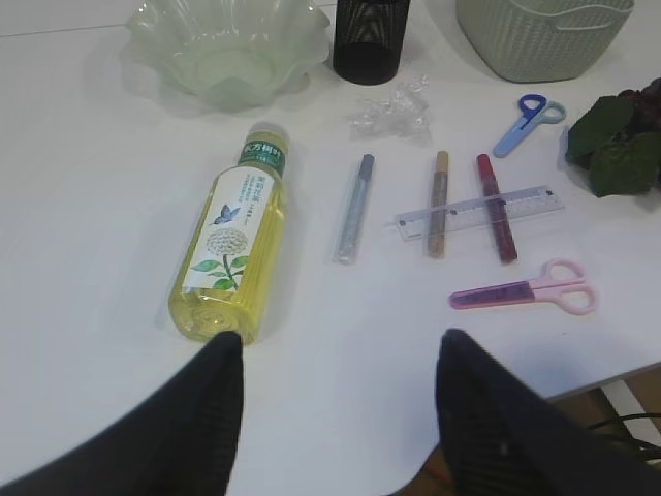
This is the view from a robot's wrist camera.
### Okay, how far behind the surface at (131, 415) does the surface at (219, 148) sit?
About 0.434 metres

### Is the surface at (638, 131) less than 1 metre out from the lens? Write 1 for yes and 0 for no.
1

### How far does the camera sit from the surface at (483, 441)?
About 0.088 metres

### Who is nearer to the camera, the surface at (52, 155) or the surface at (399, 305)?
The surface at (399, 305)

### Estimate the camera's range to the surface at (468, 327).
About 0.404 metres

